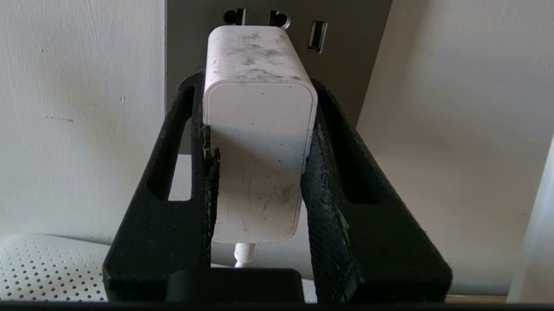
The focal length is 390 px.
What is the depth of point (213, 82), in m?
0.099
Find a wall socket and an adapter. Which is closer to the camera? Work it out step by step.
Wall socket: pixel (361, 56), depth ≈ 16.4 cm
Adapter: pixel (257, 134), depth ≈ 10.3 cm
Depths: 10.3 < 16.4
Closer: adapter
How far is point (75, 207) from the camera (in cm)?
20.9
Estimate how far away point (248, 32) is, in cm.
13.0
